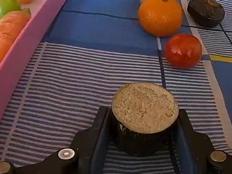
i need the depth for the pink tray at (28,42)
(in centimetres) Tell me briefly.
Approximately 13.3 centimeters.
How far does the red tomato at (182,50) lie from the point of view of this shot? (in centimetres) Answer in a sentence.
That's 15.6 centimeters.
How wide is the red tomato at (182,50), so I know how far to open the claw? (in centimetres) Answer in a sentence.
It's about 2.9 centimeters across.
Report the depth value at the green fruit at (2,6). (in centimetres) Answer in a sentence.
The green fruit at (2,6) sits about 14.3 centimeters away.
